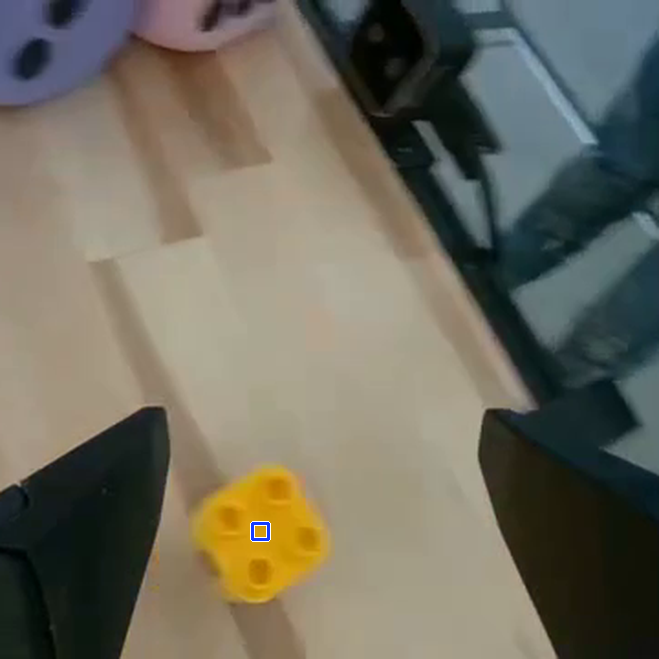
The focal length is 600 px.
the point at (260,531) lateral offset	1.6 centimetres to the left
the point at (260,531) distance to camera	16.4 centimetres
